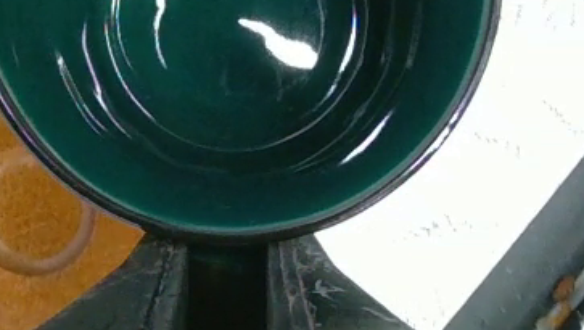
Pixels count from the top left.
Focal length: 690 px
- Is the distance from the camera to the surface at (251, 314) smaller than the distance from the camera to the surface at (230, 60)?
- Yes.
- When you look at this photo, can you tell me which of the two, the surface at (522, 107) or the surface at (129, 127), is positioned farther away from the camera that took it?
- The surface at (522, 107), it's more distant.
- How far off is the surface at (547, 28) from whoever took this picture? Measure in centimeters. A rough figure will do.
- It's roughly 22 cm from the lens.
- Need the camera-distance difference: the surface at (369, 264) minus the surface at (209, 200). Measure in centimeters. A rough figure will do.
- Approximately 10 cm.
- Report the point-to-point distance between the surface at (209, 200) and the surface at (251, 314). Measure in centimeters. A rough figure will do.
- I get 2 cm.
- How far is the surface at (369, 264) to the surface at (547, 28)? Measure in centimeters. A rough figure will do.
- Around 10 cm.
